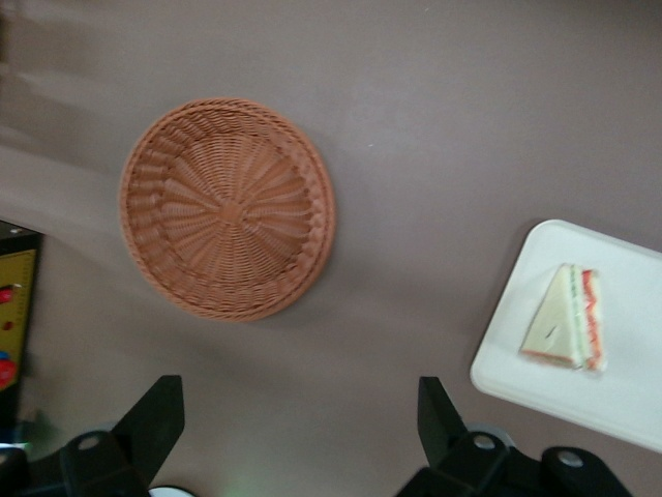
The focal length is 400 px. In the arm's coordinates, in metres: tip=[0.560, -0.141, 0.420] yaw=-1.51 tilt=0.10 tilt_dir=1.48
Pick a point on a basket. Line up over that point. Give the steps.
Basket: at (229, 207)
Where the gripper would land: (351, 246)
Error right in the picture ≈ -0.171 m
Error up in the picture ≈ 0.057 m
Picture right, in the arm's axes = (cos(yaw), sin(yaw)) = (cos(-1.51), sin(-1.51)) = (0.061, -0.998)
Picture up, in the arm's axes = (-sin(yaw), cos(yaw)) = (0.998, 0.061)
Move = error right * picture right + error up * picture up = -0.171 * (0.061, -0.998) + 0.057 * (0.998, 0.061) = (0.046, 0.174) m
Target = tip + move = (0.560, -0.141) + (0.046, 0.174) = (0.606, 0.033) m
Length of the move = sqrt(0.046^2 + 0.174^2) = 0.180 m
Lined up to begin with (within 0.02 m)? 0.180 >= 0.02, so no
